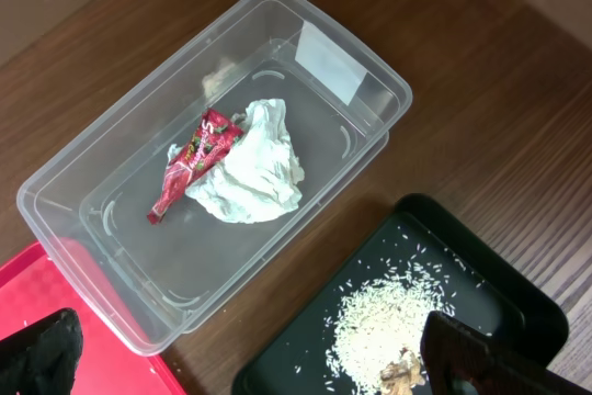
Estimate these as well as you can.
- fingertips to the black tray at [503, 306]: 38 centimeters
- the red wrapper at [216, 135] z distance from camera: 38 centimeters
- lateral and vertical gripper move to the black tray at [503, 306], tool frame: 26 centimeters right / 18 centimeters down
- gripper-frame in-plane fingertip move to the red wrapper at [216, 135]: 4 centimeters left / 3 centimeters down
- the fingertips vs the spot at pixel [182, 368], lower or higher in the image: higher
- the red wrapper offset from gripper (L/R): 4 centimeters left
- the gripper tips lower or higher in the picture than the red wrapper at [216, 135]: lower
